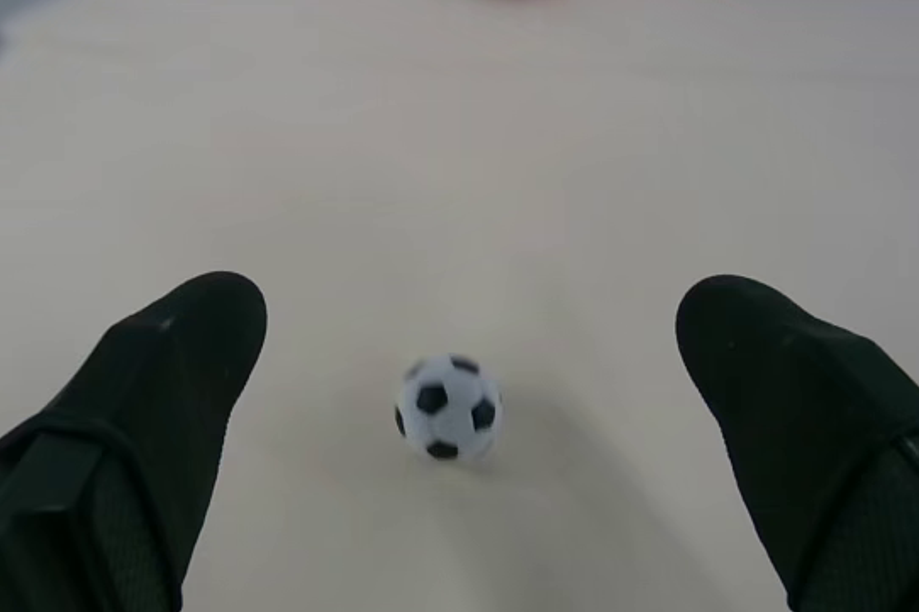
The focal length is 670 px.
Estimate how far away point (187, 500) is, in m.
0.076
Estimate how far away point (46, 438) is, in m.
0.062
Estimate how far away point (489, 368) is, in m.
0.173
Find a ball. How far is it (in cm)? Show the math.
Location: (448, 407)
Edges: (400, 396), (500, 421)
Span in pixels = √((500 - 400)² + (421 - 396)²) = 103 px
Actual span ≈ 2.3 cm
Depth = focal length · actual span / span in pixels = 670 · 2.3 / 103 = 15.0 cm
